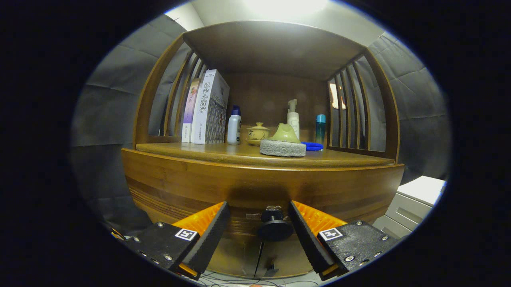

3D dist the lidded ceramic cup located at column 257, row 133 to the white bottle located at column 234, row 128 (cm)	7.3
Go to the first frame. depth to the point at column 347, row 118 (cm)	35.5
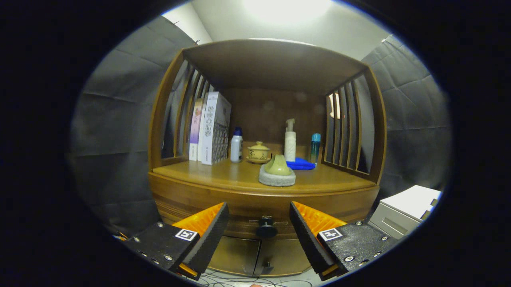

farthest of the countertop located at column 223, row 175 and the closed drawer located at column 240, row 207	countertop
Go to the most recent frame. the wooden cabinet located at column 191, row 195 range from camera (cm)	21.1
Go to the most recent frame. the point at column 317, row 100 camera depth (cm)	53.7
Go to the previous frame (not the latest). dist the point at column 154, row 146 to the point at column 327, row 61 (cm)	57.0
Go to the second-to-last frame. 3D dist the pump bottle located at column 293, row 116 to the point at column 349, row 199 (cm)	35.0
